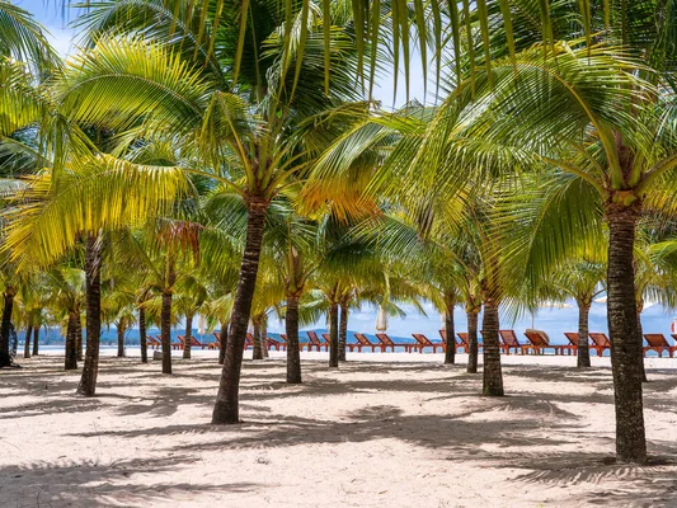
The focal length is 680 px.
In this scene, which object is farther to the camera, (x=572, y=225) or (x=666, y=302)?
(x=666, y=302)

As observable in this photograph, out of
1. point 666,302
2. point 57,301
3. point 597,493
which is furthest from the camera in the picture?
point 57,301

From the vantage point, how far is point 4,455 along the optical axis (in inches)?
260

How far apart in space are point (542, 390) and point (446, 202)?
25.4ft

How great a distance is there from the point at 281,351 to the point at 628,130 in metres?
39.3

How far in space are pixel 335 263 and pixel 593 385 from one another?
569cm

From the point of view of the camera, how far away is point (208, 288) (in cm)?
2420

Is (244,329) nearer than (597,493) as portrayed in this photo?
No

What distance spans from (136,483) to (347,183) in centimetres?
406

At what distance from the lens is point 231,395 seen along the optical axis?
8.42m

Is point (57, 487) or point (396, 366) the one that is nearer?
point (57, 487)

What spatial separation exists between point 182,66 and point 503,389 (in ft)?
27.1

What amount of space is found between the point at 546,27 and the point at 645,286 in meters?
17.0

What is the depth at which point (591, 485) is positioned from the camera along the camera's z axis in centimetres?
494

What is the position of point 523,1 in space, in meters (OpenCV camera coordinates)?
(1.44, -1.96, 5.30)

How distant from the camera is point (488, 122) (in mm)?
4837

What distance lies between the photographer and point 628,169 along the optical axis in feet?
18.1

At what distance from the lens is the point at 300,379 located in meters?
14.6

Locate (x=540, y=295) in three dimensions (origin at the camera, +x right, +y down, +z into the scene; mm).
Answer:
(4615, 943, 15595)

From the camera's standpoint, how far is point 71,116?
762 cm

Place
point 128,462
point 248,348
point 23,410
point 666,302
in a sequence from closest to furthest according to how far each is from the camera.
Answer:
point 128,462 < point 23,410 < point 666,302 < point 248,348

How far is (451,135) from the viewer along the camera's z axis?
504 cm

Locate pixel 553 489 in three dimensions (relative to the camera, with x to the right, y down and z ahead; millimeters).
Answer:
(1548, 1699, 4920)
